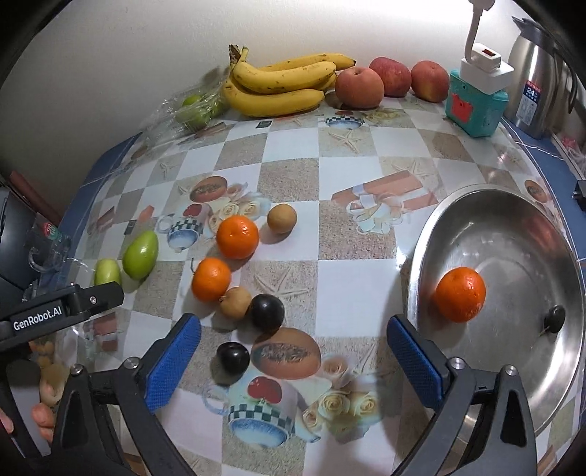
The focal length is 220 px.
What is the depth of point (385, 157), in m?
0.22
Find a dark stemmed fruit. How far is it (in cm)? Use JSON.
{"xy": [265, 309], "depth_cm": 14.9}
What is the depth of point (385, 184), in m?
0.20
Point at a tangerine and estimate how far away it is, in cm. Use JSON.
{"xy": [460, 293], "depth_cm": 11.4}
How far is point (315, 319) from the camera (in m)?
0.16
